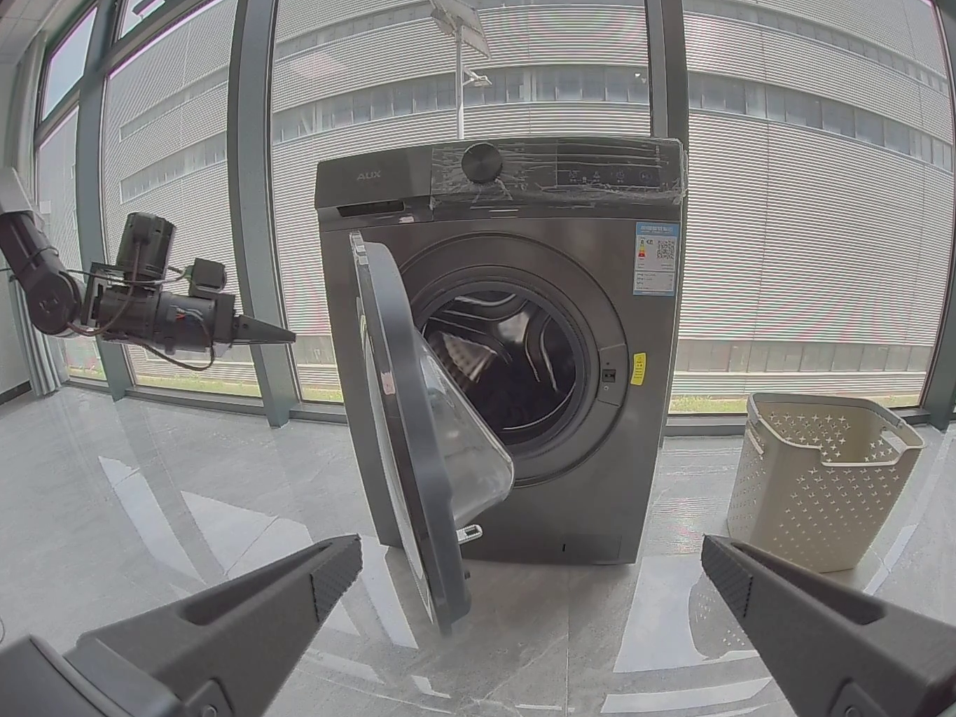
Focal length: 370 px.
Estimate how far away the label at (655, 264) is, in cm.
55.5
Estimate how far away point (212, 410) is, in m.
1.45
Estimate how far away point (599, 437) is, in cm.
62.5
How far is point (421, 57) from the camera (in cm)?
100.2
